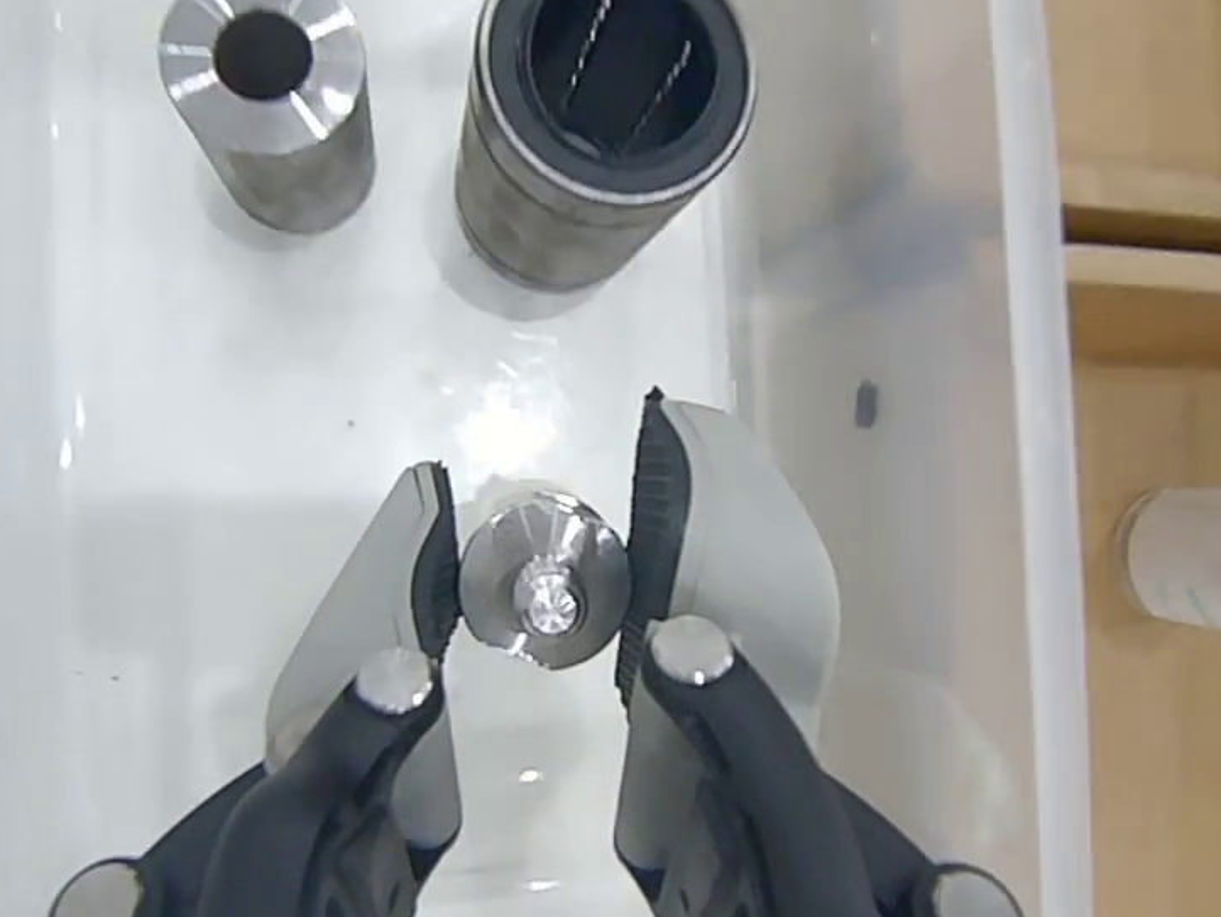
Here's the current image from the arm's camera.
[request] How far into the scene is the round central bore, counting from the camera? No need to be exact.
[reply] 155 millimeters
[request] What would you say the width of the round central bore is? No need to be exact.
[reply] 19 millimeters
